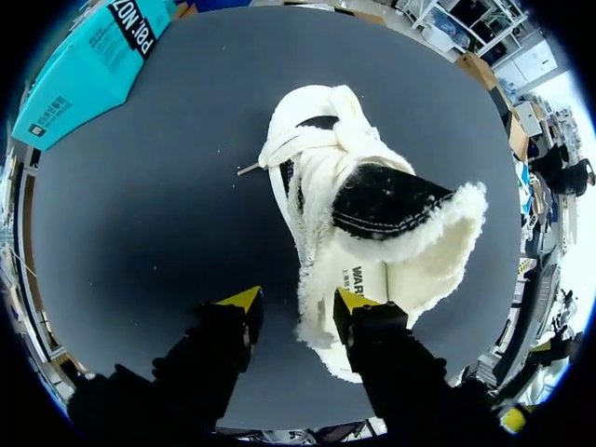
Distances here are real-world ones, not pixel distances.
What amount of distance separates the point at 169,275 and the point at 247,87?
20.9 centimetres

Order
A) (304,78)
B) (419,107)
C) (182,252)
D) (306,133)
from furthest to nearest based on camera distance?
1. (419,107)
2. (304,78)
3. (182,252)
4. (306,133)

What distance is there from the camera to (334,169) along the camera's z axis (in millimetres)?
93

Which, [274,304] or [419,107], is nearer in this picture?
[274,304]

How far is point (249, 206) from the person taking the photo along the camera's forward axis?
0.547 feet

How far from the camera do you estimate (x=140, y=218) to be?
151 mm

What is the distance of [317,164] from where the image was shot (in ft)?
0.334

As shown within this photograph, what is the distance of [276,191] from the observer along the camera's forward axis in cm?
15.9

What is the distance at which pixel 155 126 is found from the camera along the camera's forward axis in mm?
157

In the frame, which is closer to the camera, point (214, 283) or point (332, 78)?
point (214, 283)

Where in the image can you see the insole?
(370, 277)

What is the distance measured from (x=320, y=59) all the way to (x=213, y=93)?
5.41 inches

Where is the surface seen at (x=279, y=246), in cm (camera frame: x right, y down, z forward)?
(-1.7, 2.4, 16.9)

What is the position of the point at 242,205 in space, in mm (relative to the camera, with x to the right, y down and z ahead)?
(-50, -12, 166)

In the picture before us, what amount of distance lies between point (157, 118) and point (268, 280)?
0.702 feet

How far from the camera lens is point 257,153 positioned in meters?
0.170

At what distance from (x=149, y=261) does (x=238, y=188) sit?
11.9cm

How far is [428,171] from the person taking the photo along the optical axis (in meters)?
0.195
